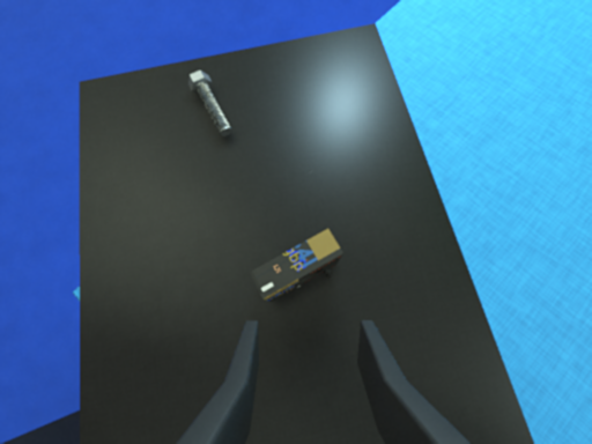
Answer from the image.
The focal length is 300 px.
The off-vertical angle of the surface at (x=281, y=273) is 90°.
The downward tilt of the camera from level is 73°.
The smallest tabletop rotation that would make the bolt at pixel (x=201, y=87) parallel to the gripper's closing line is 62°.
